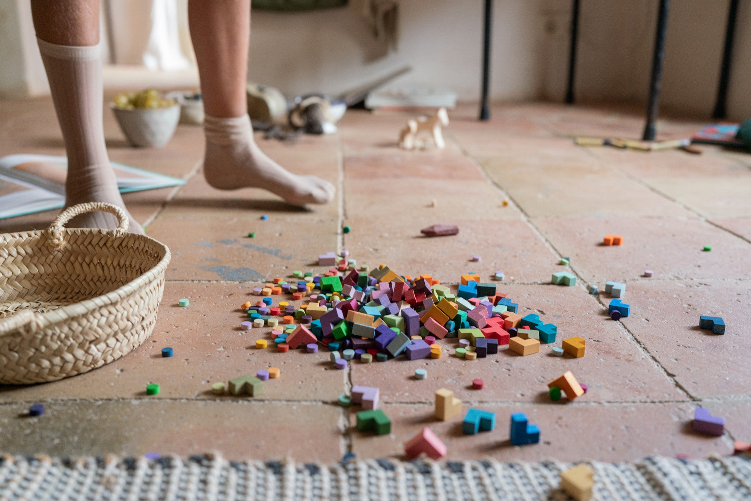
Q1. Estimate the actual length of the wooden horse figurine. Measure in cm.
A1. 10 cm.

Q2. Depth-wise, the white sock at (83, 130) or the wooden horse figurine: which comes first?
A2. The white sock.

